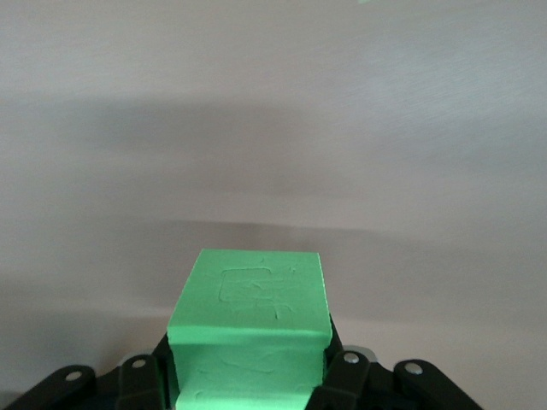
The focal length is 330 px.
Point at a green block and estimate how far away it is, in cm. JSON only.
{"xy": [249, 333], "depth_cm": 11.9}
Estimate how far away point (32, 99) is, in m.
0.214
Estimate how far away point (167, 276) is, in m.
0.244
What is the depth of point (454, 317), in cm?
24.4
